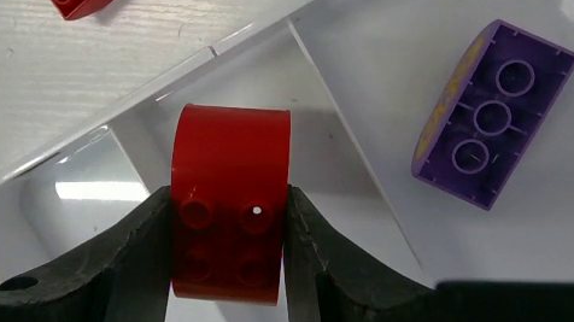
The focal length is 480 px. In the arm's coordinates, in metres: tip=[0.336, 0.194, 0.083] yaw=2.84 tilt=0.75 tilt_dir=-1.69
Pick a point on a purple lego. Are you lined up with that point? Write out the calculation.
Purple lego: pixel (496, 113)
Where the gripper would land, going straight down: (229, 198)
Error right in the image ≈ 0.090 m
Error up in the image ≈ 0.024 m
Image right, in the arm's axes = (cos(yaw), sin(yaw)) = (cos(2.84), sin(2.84)) = (-0.955, 0.297)
Image up, in the arm's axes = (-sin(yaw), cos(yaw)) = (-0.297, -0.955)
Move = error right × image right + error up × image up = 0.090 × (-0.955, 0.297) + 0.024 × (-0.297, -0.955) = (-0.093, 0.004) m
Target = tip + move = (0.336, 0.194) + (-0.093, 0.004) = (0.243, 0.198) m
Length of the move = √((-0.093)² + 0.004²) = 0.093 m
Lined up (within 0.02 m)? 0.093 ≥ 0.02, so no
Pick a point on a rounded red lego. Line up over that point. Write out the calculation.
Rounded red lego: pixel (230, 180)
Where the gripper would land, going straight down: (229, 198)
Error right in the image ≈ 0.004 m
Error up in the image ≈ 0.011 m
Image right, in the arm's axes = (cos(yaw), sin(yaw)) = (cos(2.84), sin(2.84)) = (-0.955, 0.297)
Image up, in the arm's axes = (-sin(yaw), cos(yaw)) = (-0.297, -0.955)
Move = error right × image right + error up × image up = 0.004 × (-0.955, 0.297) + 0.011 × (-0.297, -0.955) = (-0.007, -0.009) m
Target = tip + move = (0.336, 0.194) + (-0.007, -0.009) = (0.329, 0.185) m
Length of the move = √((-0.007)² + (-0.009)²) = 0.011 m
Already lined up (within 0.02 m)? 0.011 < 0.02, so yes
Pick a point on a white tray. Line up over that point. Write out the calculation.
White tray: pixel (62, 185)
Where the gripper would land, going straight down: (229, 198)
Error right in the image ≈ -0.093 m
Error up in the image ≈ -0.012 m, ignoring height (the point only appears above the landing spot because of the viewpoint)
Image right, in the arm's axes = (cos(yaw), sin(yaw)) = (cos(2.84), sin(2.84)) = (-0.955, 0.297)
Image up, in the arm's axes = (-sin(yaw), cos(yaw)) = (-0.297, -0.955)
Move = error right × image right + error up × image up = -0.093 × (-0.955, 0.297) + (-0.012) × (-0.297, -0.955) = (0.092, -0.016) m
Target = tip + move = (0.336, 0.194) + (0.092, -0.016) = (0.428, 0.178) m
Length of the move = √(0.092² + (-0.016)²) = 0.093 m
Already lined up (within 0.02 m)? 0.093 ≥ 0.02, so no
